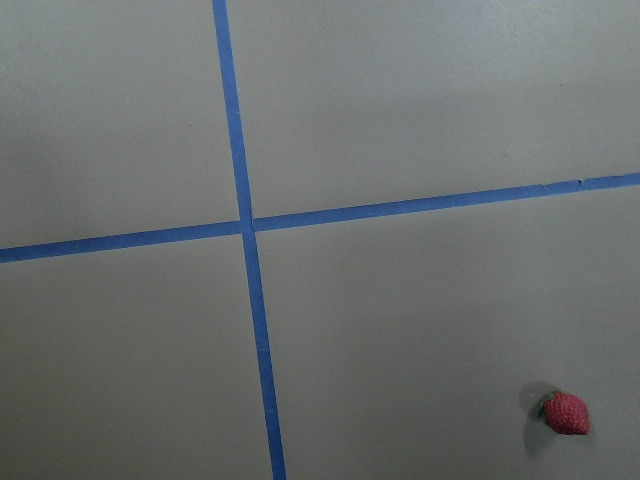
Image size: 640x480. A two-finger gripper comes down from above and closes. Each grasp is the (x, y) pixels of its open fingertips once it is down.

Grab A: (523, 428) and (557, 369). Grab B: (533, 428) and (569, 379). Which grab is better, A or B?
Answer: B

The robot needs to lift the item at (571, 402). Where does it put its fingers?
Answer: [[539, 438], [574, 379]]

